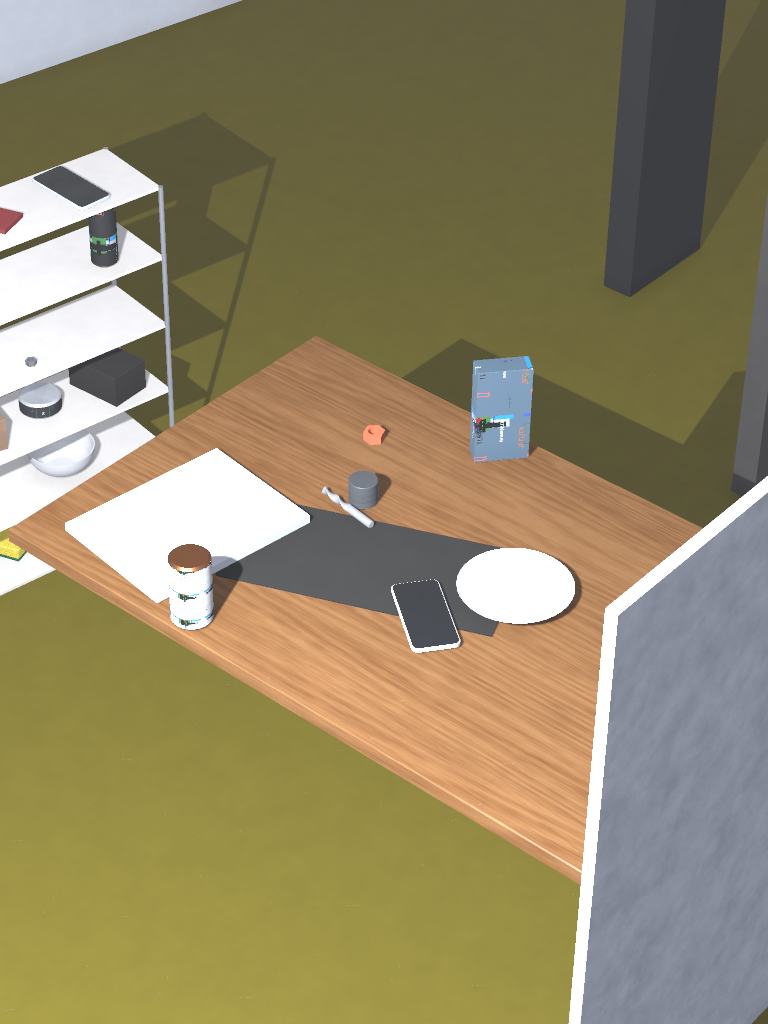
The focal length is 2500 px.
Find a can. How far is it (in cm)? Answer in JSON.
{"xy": [190, 586], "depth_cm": 374.3}
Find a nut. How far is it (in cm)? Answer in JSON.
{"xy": [374, 435], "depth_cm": 417.4}
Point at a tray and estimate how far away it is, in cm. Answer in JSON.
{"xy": [186, 514], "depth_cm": 401.8}
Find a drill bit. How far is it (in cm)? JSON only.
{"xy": [349, 508], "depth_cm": 402.1}
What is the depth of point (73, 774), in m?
4.61
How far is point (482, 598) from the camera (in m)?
3.86
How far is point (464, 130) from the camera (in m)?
6.52
